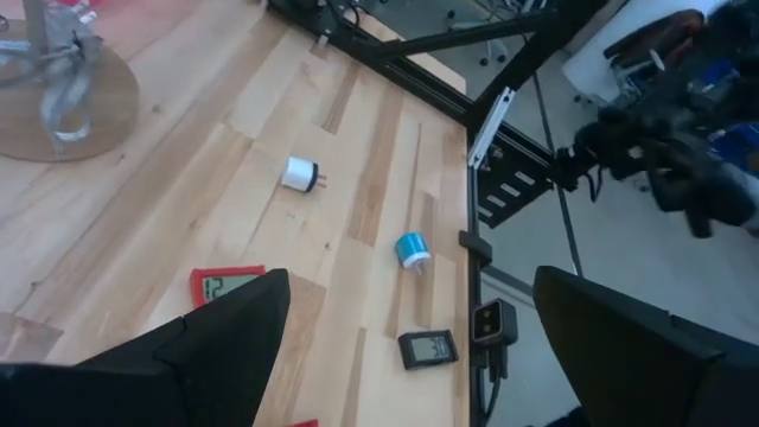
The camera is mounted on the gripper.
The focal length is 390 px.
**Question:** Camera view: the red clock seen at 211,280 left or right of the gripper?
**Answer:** Left.

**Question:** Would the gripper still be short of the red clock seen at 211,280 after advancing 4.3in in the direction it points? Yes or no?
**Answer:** Yes.

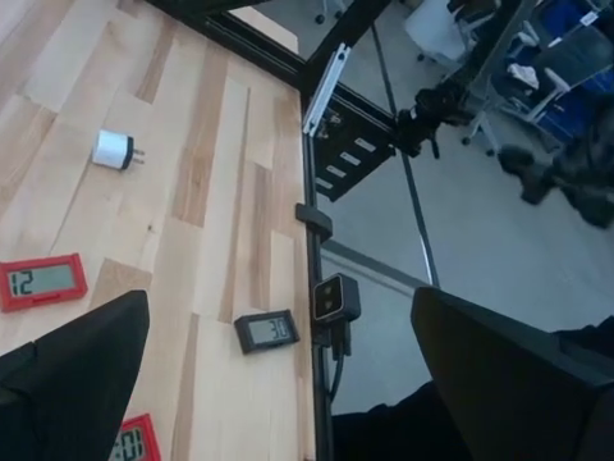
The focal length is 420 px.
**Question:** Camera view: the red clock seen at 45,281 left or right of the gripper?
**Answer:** Left.

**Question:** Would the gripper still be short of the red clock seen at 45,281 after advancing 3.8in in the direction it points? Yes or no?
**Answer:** Yes.

